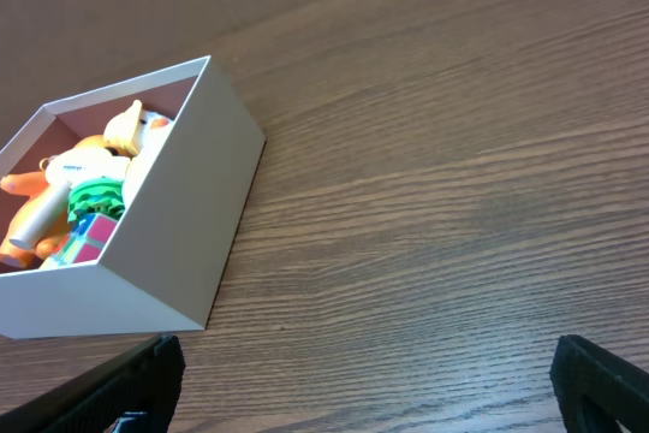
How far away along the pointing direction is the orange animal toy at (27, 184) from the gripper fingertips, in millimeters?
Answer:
216 mm
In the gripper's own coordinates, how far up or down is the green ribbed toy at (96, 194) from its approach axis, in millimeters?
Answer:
36 mm down
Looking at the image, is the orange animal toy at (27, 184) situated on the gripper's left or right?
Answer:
left
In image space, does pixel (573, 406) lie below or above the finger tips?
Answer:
below
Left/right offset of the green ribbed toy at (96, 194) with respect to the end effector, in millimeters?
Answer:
201 mm to the left
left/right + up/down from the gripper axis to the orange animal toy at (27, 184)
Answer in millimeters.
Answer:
269 mm to the left, then 35 mm down
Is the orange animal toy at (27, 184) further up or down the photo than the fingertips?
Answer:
up
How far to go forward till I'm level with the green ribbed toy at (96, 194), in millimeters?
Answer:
198 mm
